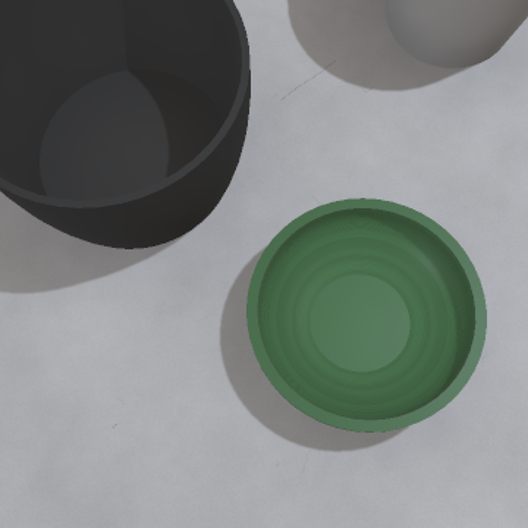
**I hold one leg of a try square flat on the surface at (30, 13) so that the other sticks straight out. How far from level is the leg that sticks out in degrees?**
5°

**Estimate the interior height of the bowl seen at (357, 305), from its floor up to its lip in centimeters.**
2.3 cm

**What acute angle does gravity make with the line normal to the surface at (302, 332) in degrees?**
23°

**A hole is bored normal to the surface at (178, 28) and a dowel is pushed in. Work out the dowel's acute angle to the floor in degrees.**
9°

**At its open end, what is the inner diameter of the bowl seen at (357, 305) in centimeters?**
8.5 cm

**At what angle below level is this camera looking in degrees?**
73°

